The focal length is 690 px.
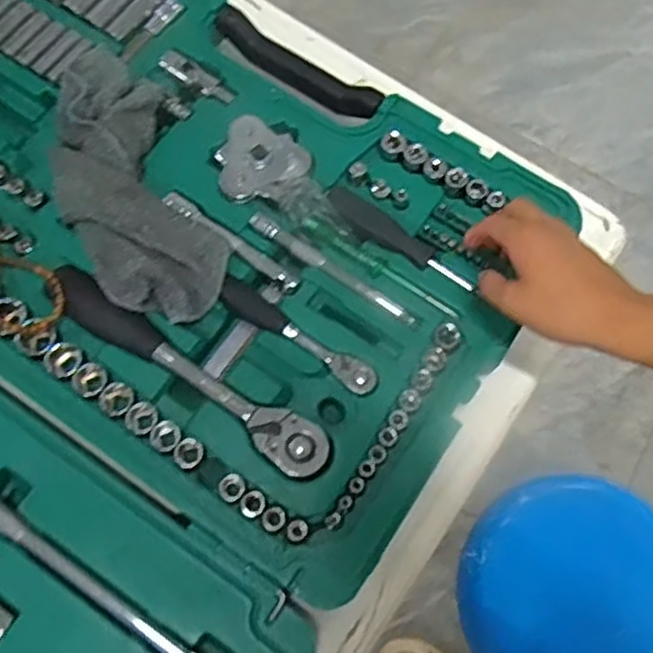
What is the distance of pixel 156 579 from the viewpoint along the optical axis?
46.0cm

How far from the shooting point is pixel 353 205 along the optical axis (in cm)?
56.0

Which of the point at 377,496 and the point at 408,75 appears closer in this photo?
the point at 377,496

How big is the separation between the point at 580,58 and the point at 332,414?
1.460 meters

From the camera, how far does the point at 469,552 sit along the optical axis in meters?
0.852

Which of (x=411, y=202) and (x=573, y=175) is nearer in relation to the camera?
(x=411, y=202)

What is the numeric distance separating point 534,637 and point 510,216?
22.14 inches

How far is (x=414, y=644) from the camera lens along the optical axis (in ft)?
3.778

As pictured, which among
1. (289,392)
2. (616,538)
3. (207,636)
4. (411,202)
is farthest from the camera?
(616,538)

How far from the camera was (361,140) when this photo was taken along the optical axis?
57.6cm

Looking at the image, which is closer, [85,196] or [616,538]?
[85,196]

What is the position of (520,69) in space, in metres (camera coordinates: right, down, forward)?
(0.453, -0.601, 1.623)

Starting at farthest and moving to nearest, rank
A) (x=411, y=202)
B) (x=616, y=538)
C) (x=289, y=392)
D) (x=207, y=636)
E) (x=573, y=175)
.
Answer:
(x=573, y=175) > (x=616, y=538) > (x=411, y=202) > (x=289, y=392) > (x=207, y=636)

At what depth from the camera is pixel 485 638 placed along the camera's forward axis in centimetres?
82.4

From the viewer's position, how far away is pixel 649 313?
15.56 inches

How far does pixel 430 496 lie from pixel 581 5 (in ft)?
5.181

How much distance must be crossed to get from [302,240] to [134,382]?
0.557ft

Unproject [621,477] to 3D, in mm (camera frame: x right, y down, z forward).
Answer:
(548, 281, 1291)

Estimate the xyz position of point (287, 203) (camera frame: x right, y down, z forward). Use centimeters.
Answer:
(-3.2, -9.9, 55.9)

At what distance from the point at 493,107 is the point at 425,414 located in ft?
4.104

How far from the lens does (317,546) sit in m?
0.470

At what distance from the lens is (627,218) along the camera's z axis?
1504mm

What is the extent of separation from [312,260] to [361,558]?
22.6 cm
